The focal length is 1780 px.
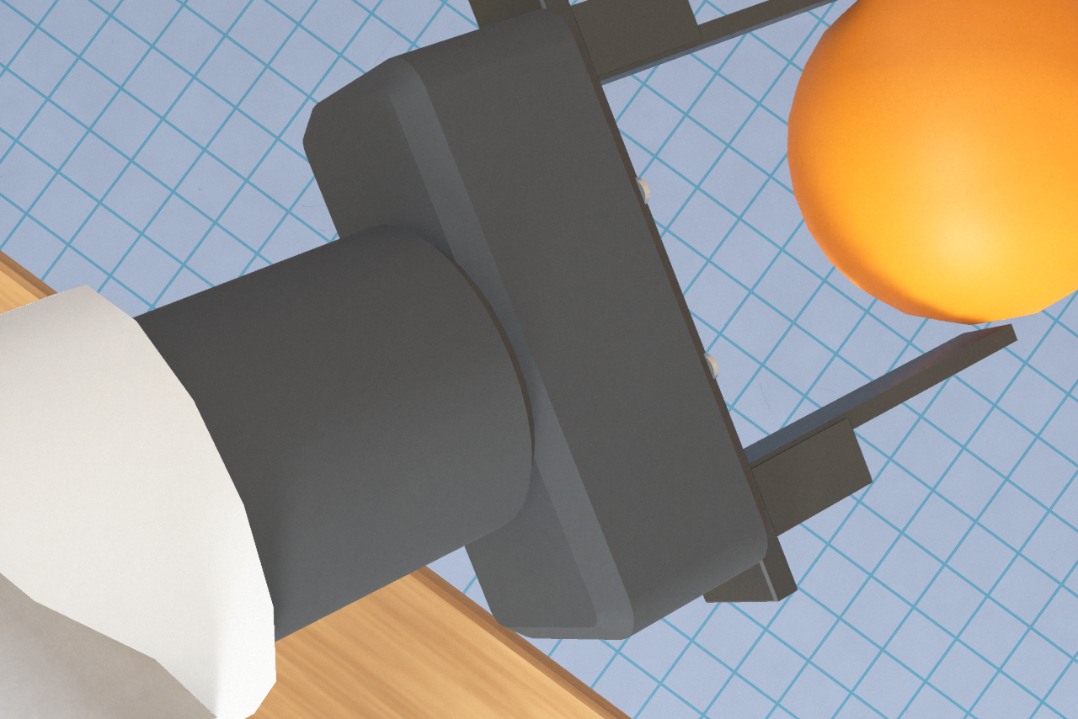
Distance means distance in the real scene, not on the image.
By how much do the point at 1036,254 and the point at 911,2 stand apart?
0.184 ft

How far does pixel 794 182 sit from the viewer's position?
0.38 meters

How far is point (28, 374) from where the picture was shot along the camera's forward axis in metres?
0.25

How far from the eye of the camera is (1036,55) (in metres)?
0.34

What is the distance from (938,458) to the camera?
144.6 centimetres

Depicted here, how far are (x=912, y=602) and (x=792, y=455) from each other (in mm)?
1143

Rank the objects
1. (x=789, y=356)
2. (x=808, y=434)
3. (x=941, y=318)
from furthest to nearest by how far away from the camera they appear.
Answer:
(x=789, y=356) → (x=941, y=318) → (x=808, y=434)

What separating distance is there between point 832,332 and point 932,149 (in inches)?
44.00

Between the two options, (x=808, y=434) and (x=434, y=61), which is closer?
(x=434, y=61)

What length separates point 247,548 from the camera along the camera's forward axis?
25.5 cm

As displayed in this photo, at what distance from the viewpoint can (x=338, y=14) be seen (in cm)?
146.0

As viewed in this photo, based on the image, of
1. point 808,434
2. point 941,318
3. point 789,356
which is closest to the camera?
point 808,434

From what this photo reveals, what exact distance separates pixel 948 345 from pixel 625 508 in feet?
0.36

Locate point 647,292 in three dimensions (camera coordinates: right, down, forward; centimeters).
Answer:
(1.9, -1.2, 31.1)

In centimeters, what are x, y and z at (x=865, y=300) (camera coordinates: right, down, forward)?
(26.6, -4.8, 145.1)

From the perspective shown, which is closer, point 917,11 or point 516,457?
point 516,457

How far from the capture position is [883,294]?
1.224 ft

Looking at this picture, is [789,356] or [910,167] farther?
[789,356]

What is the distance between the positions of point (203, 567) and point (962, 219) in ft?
0.56

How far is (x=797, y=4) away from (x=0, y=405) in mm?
185

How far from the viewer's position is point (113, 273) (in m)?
1.45

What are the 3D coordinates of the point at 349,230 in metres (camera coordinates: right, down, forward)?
(-0.034, -0.023, 0.324)

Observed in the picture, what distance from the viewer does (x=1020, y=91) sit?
0.34m
